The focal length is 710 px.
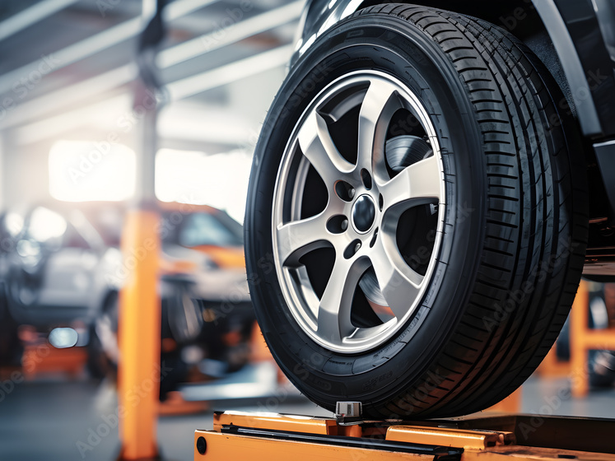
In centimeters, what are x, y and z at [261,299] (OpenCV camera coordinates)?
(-11, 17, 178)

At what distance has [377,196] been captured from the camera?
157 centimetres

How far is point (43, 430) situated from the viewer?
4574 mm

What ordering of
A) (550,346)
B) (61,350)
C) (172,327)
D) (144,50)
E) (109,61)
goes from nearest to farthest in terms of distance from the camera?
(550,346) → (144,50) → (172,327) → (61,350) → (109,61)

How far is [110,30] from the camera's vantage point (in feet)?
30.8

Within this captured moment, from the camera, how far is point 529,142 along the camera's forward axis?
1.34m

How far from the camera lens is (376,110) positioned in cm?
159

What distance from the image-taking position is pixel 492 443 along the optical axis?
1.23 m

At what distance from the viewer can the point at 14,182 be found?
13532 millimetres

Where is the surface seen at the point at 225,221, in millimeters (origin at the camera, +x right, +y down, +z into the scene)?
(-723, -83, 6264)

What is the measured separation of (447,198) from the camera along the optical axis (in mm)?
1399

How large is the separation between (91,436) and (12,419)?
1.06 m

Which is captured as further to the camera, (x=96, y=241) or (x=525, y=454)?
(x=96, y=241)

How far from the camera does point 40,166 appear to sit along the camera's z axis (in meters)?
14.1

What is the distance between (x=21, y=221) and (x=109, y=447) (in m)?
3.18

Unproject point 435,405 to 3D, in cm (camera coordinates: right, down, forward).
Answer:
(26, 35, 143)

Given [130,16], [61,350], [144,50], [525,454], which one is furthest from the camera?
[130,16]

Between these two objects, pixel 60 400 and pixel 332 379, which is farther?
pixel 60 400

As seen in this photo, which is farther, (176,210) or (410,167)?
(176,210)

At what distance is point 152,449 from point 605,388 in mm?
5064

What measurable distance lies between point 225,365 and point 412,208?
195 inches

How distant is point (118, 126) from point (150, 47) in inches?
18.6

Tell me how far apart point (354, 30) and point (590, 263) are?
2.98 ft
